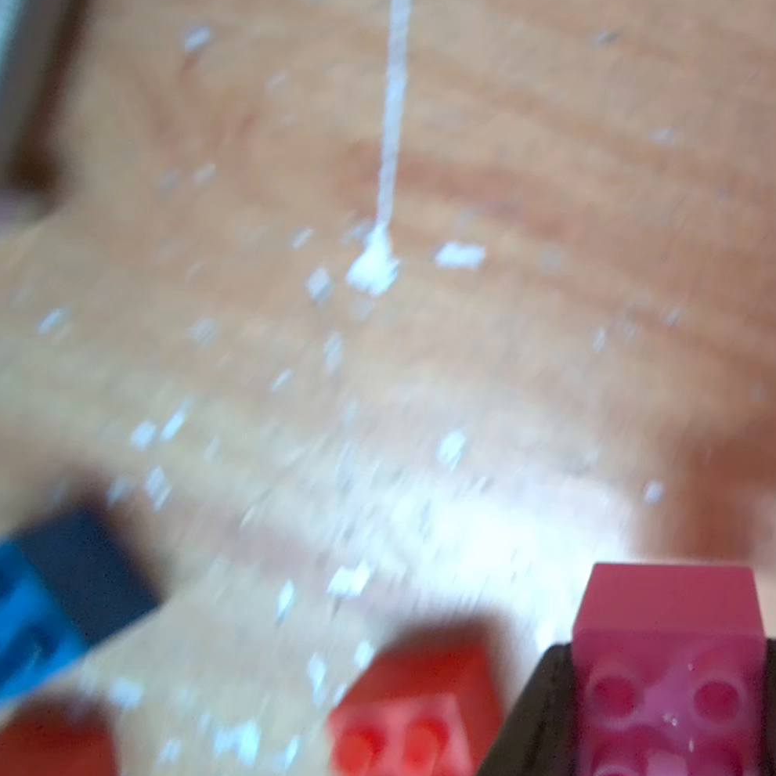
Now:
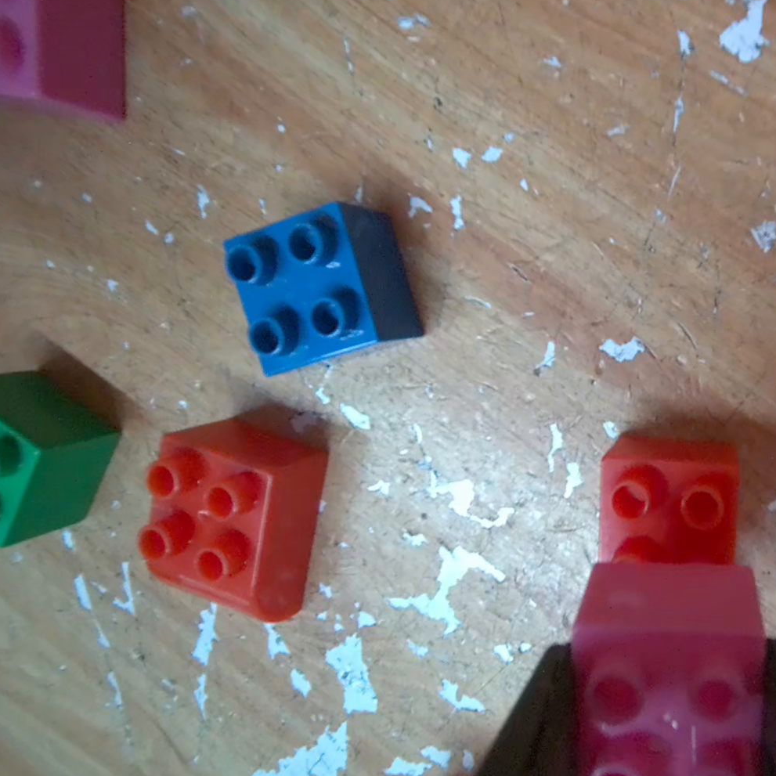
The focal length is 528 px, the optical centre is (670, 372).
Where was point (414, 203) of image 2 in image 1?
[112, 490]
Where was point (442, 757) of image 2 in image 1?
out of view
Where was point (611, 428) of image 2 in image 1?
[366, 649]
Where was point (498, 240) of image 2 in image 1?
[204, 504]
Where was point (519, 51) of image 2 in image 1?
[167, 324]
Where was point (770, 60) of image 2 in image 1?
[406, 283]
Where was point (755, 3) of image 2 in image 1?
[374, 232]
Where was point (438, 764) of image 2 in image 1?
out of view
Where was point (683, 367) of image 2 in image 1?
[413, 582]
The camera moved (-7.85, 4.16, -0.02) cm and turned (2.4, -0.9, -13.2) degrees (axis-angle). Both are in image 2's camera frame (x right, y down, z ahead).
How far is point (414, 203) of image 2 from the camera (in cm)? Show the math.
Match in image 1: (112, 490)
Lens distortion: small, but non-square pixels can throw off triangulation
Depth by eye ~ 13.9 cm
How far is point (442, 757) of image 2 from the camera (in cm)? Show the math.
Match in image 1: out of view, so can't triangulate
Depth by eye ~ 15.6 cm
